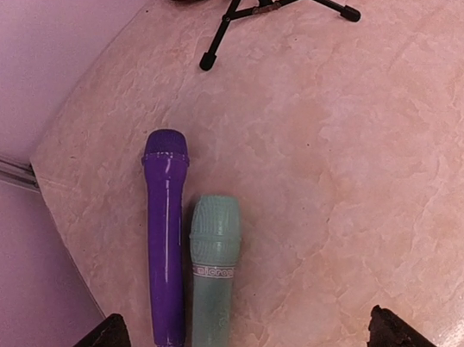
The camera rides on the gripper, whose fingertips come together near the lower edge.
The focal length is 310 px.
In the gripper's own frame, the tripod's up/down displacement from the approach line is 12.7cm up.
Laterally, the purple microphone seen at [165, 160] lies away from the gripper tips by 7.6cm left.
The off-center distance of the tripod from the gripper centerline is 11.1cm right.
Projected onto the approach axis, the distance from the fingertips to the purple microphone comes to 19.9cm.
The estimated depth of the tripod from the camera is 28.6cm.
